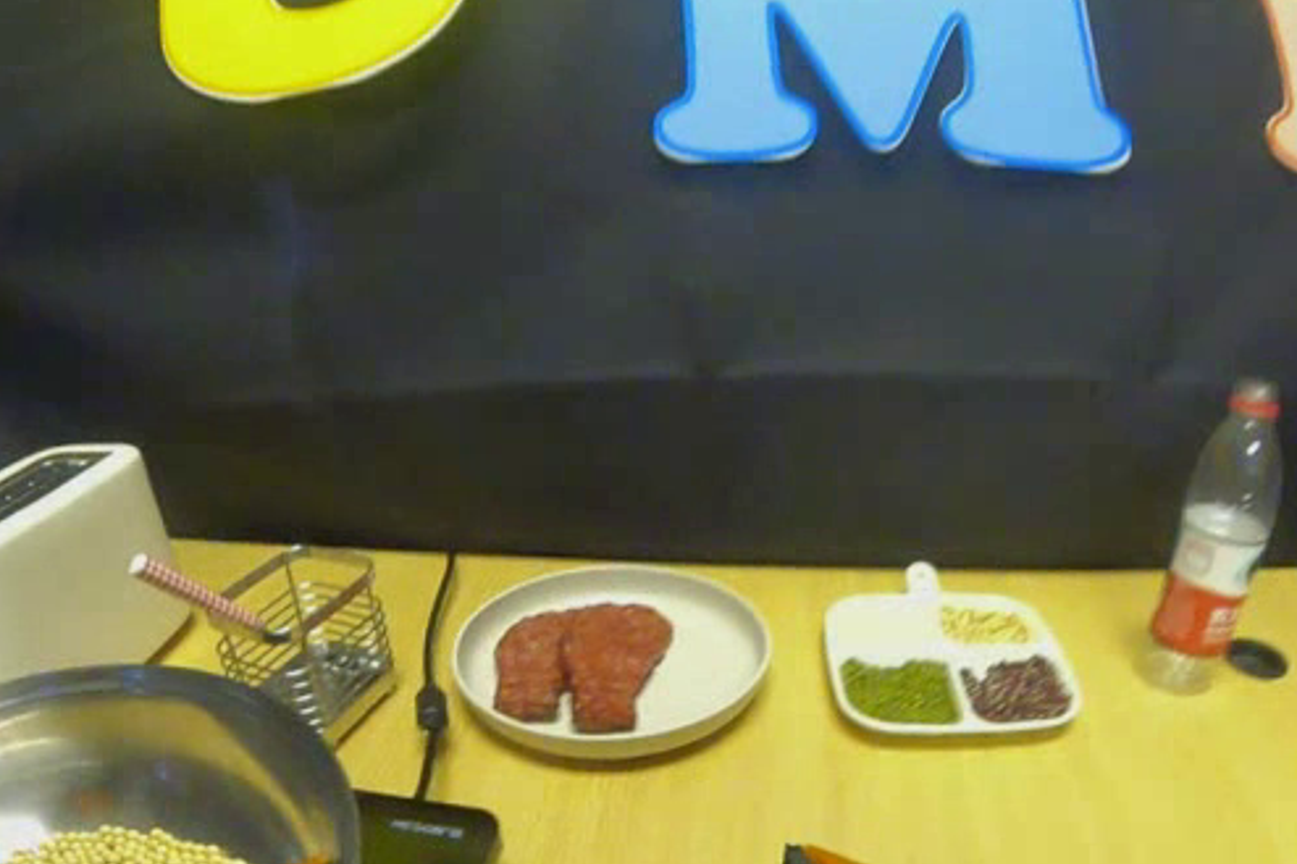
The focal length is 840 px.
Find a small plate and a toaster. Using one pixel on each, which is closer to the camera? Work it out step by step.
Small plate: at (712, 668), depth: about 55.8 cm
Toaster: at (1, 581), depth: about 42.4 cm
Comparison: 42.4 < 55.8
Closer to the camera: toaster
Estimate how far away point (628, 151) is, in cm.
56.3
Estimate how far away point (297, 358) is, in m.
0.70
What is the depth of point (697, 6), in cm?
49.2
